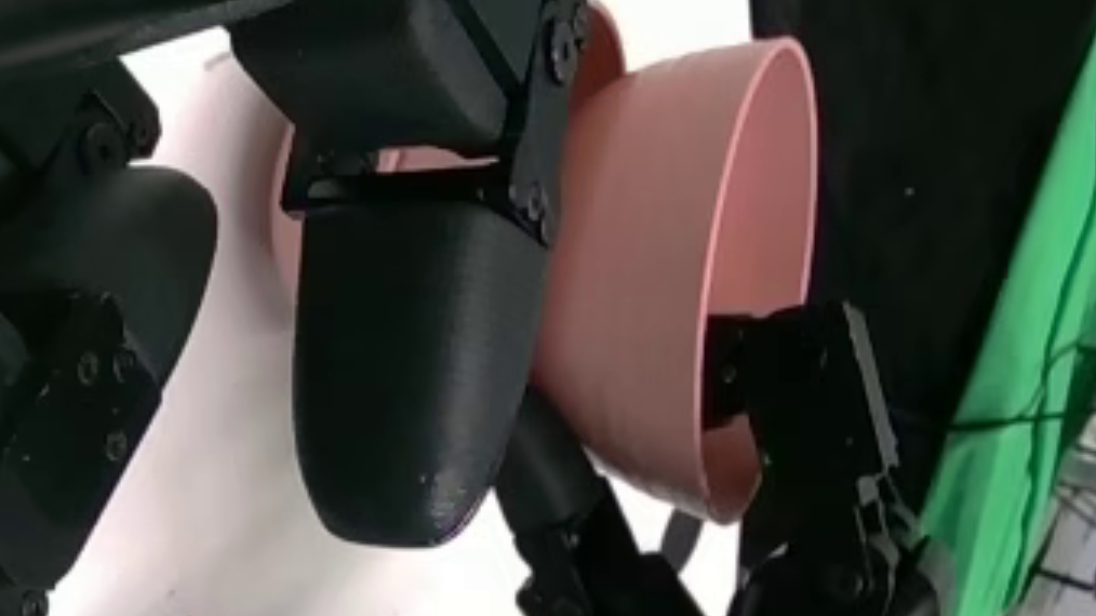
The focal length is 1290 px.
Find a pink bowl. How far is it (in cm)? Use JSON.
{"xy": [695, 264], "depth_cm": 26.6}
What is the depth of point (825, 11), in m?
0.968
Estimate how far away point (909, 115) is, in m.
0.968
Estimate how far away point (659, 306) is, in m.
0.270
